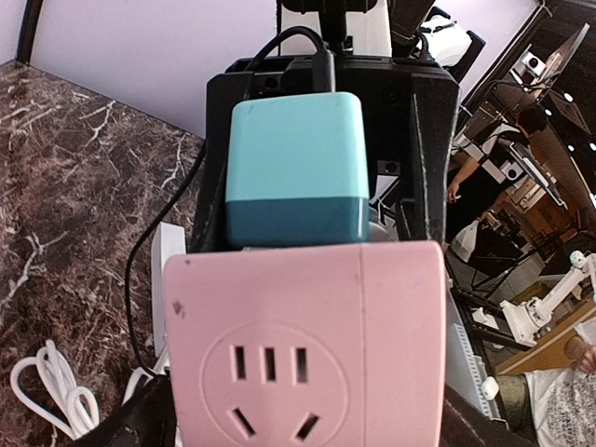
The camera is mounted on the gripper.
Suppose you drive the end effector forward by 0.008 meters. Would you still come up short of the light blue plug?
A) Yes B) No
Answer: A) Yes
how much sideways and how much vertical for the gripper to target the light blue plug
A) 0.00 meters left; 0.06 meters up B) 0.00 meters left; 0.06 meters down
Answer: A) 0.00 meters left; 0.06 meters up
